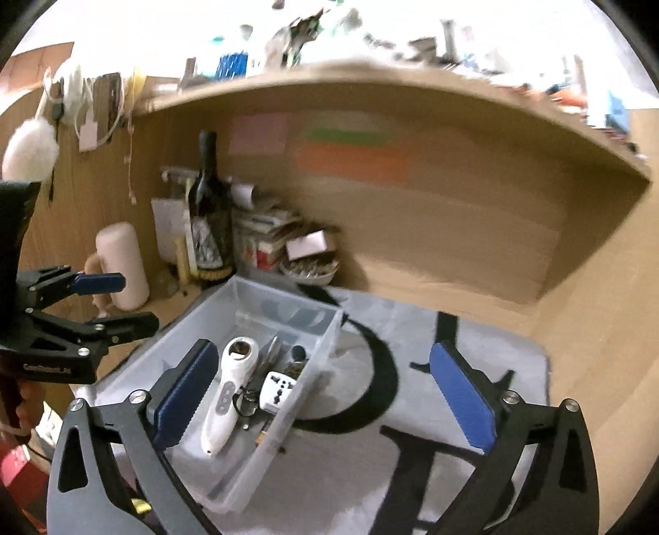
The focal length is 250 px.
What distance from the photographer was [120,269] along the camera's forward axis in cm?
33.7

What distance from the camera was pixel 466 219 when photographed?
0.390 meters

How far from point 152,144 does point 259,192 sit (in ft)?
0.868

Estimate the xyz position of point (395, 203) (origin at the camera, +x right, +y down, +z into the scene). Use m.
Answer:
(0.130, -0.125, 0.432)

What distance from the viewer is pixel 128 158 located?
1.104 ft

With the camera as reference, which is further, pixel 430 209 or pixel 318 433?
pixel 430 209

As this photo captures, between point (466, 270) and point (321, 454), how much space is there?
1.297 feet

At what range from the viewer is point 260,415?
246mm

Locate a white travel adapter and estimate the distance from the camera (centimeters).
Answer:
(278, 391), 23.3 centimeters

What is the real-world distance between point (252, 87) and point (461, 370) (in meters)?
0.312

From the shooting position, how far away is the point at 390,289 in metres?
0.505

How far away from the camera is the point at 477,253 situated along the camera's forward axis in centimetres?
40.5

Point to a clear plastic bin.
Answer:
(288, 415)

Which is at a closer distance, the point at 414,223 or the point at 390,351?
the point at 390,351

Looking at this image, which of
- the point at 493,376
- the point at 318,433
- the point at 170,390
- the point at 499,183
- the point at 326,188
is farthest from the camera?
the point at 326,188

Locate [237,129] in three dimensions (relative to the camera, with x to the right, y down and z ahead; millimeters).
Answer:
(-191, -320, 478)

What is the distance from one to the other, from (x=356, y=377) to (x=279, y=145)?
1.451 feet

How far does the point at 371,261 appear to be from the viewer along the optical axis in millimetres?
497

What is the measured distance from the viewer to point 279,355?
330 millimetres
